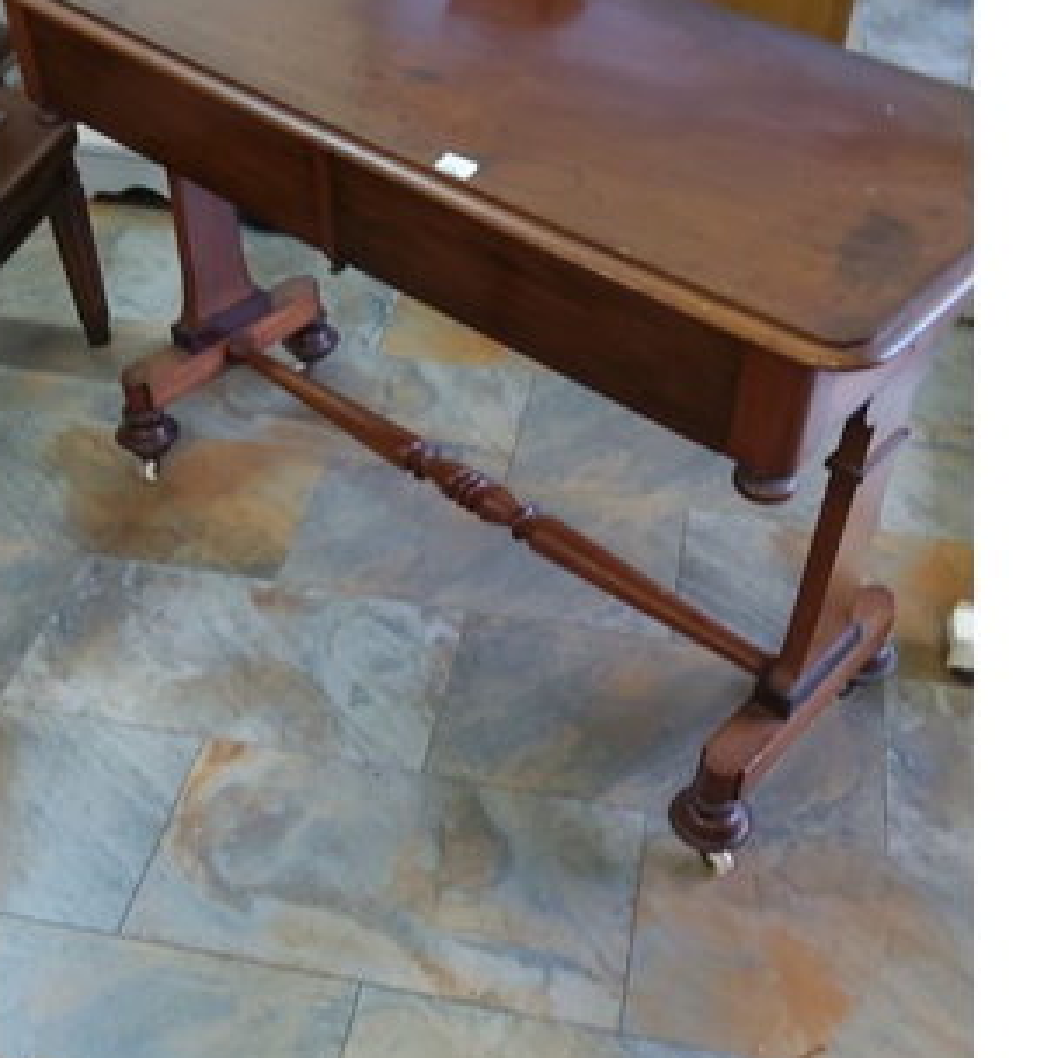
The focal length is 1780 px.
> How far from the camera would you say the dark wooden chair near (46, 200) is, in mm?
2593
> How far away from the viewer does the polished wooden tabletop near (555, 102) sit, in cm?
181.5
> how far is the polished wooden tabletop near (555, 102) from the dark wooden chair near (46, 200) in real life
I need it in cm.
105.5
